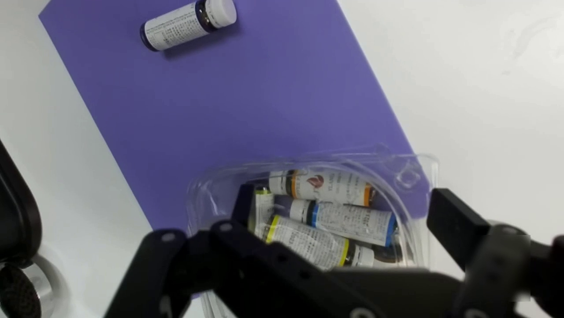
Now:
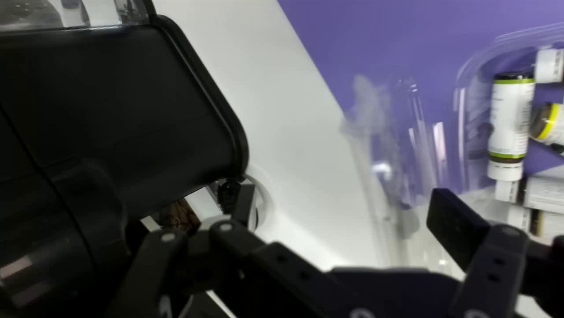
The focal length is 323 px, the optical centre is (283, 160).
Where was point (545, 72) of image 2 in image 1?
[275, 187]
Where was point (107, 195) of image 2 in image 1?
out of view
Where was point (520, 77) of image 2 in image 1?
[264, 188]
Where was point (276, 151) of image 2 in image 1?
[72, 231]
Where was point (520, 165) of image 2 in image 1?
hidden
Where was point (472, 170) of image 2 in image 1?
hidden
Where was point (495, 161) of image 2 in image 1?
hidden
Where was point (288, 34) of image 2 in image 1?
[82, 112]
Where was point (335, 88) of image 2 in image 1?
[128, 172]
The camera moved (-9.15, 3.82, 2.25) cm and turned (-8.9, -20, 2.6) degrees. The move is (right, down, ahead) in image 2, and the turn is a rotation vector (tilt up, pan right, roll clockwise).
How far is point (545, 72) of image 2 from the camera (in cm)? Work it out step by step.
Match in image 1: (275, 187)
Lens distortion: small
Without the rotation = (275, 187) rotated by (8.9, 20, -2.6) degrees = (392, 134)
Shift in x = 392 - 545 = -153 px
Pixels from centre = 392 - 283 = 109 px
Depth = (focal length · move right - pixels from centre · move ahead) / shift = (323 · (-9.15) - 109 · 2.25) / (-153) = (-2955.45 - 245.25) / (-153) = -3200.7 / (-153) = 20.9 cm
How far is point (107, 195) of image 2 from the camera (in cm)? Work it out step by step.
Match in image 1: out of view, so can't triangulate
Depth ≈ 33.5 cm
